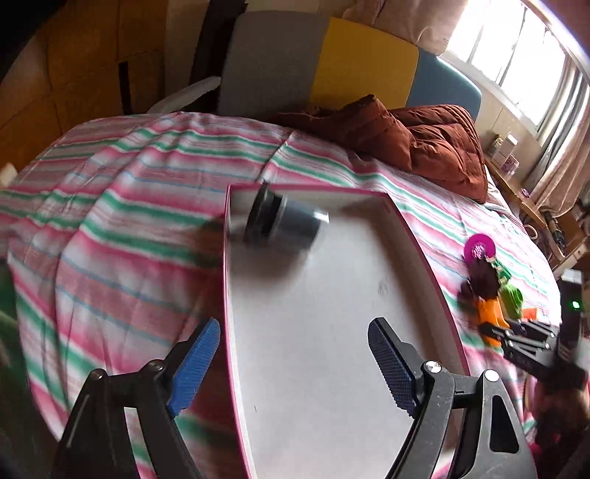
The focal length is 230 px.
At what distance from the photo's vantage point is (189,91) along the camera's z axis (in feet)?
1.779

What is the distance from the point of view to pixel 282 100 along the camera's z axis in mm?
736

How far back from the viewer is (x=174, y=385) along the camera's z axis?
0.201ft

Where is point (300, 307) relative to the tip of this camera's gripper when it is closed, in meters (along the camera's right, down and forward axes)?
(0.007, 0.006, 0.050)

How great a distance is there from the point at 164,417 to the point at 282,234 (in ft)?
0.527

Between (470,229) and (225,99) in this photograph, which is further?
(225,99)

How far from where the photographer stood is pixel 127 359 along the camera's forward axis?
0.128 meters

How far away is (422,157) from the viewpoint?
1.136ft

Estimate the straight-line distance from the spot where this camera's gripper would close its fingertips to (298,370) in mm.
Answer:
52

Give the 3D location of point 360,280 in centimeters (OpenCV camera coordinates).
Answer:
(6.3, 2.1, 20.5)

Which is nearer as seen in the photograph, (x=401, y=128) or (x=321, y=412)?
(x=321, y=412)

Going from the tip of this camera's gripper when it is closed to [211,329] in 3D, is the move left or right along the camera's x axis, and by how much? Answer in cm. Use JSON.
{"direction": "left", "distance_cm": 3.9}

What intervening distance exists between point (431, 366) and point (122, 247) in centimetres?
26.1

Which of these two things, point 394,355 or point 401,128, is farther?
point 401,128

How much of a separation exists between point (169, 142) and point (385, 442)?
0.464 meters

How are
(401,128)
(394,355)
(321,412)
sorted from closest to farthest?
1. (394,355)
2. (321,412)
3. (401,128)

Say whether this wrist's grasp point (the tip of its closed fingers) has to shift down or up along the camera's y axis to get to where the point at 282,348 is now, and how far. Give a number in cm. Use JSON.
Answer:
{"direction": "down", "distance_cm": 3.2}

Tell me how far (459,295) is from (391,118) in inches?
11.74

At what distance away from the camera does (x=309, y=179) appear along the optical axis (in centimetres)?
28.2

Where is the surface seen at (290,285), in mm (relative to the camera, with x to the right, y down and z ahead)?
(-2, 24, 190)

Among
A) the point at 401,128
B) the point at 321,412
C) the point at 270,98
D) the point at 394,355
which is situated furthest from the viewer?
the point at 270,98

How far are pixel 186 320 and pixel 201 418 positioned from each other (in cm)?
7.5

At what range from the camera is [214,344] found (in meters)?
0.101

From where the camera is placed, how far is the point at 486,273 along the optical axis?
0.205 meters

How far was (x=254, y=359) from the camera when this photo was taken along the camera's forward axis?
0.492ft

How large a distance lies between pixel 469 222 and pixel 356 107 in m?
0.305

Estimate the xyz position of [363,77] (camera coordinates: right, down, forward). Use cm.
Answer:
(26.6, -67.5, 62.2)
